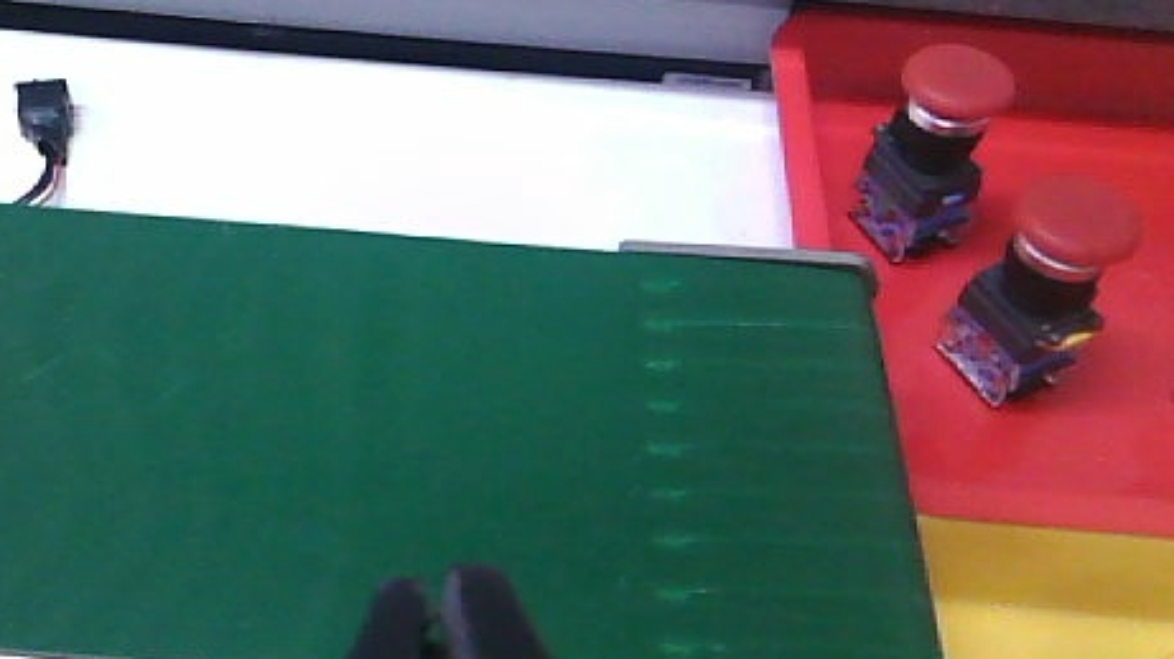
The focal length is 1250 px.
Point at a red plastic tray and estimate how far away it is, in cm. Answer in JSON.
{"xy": [1149, 115], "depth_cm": 52.8}
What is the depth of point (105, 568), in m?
0.313
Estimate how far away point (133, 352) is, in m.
0.359
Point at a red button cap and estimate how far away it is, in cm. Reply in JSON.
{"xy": [958, 80], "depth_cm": 43.1}
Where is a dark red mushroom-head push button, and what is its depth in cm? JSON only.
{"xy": [918, 181], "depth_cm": 45.4}
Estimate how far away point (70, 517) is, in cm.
32.3
